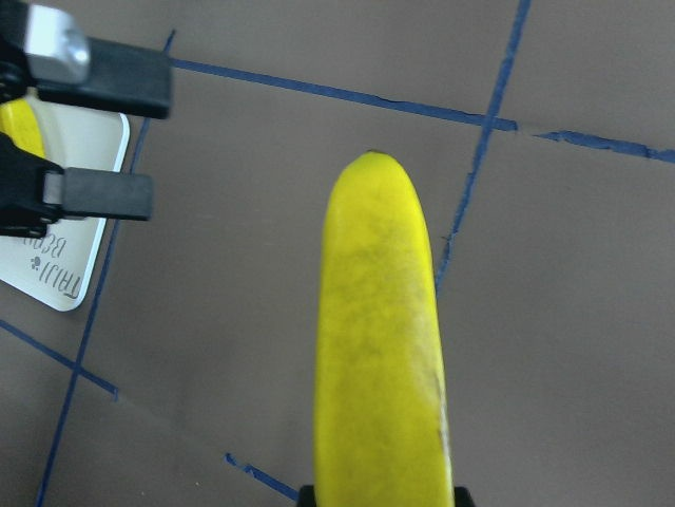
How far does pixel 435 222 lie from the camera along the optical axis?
1.475 ft

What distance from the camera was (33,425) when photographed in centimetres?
64.3

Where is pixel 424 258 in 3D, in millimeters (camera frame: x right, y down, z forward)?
(24, 2, 136)

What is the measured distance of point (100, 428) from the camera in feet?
1.95

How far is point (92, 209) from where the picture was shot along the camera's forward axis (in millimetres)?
261

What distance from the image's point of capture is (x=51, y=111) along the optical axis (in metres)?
0.67

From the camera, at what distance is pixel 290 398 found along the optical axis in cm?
49.6

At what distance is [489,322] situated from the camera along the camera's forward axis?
0.42m

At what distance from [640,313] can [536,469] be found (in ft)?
0.50

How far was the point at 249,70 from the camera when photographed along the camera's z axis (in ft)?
1.78

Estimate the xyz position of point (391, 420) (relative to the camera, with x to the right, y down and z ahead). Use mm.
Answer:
(13, 40, 116)

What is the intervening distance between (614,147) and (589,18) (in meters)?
0.11

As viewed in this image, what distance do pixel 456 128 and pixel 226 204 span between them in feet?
0.85

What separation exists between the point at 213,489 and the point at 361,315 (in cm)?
48.6

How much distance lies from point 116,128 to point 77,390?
1.097 ft

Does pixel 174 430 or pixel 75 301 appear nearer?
pixel 174 430

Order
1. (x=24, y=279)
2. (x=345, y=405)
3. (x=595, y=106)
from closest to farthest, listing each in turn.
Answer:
(x=345, y=405), (x=595, y=106), (x=24, y=279)

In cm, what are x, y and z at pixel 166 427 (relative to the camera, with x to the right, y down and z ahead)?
(-19.7, 20.0, 55.6)

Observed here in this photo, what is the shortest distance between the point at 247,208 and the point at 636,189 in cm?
36.7

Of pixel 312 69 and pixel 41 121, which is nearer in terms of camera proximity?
pixel 312 69

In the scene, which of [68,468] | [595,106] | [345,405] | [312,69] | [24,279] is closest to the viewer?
[345,405]

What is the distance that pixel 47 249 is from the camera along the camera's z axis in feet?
2.14

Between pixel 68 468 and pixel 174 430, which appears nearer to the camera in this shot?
pixel 174 430
